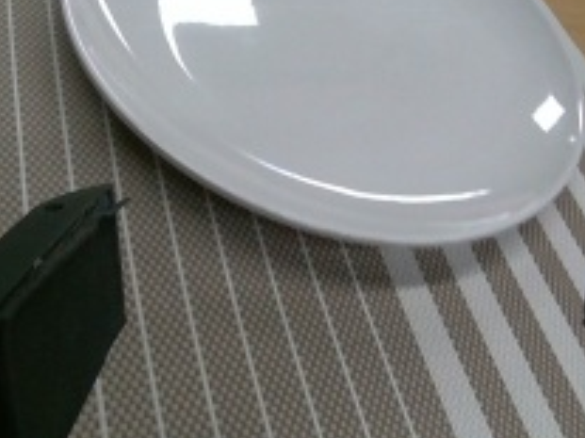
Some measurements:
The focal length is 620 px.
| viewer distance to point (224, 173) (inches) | 7.0 |
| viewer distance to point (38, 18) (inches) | 8.1 |
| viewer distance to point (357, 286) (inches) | 7.3 |
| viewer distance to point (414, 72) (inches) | 9.7 |
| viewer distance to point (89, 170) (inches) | 7.1 |
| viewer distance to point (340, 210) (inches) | 7.3 |
